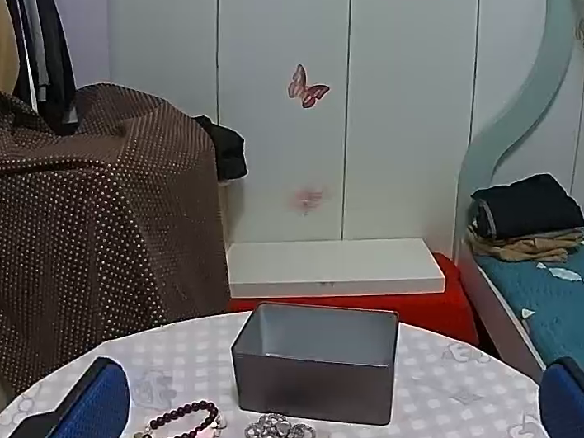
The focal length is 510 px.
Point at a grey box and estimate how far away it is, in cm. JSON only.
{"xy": [304, 361], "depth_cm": 41.9}
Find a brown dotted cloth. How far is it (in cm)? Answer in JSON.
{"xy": [76, 242], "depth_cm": 81.6}
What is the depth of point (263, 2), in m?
1.407
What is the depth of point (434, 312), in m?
1.373
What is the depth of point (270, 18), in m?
1.425
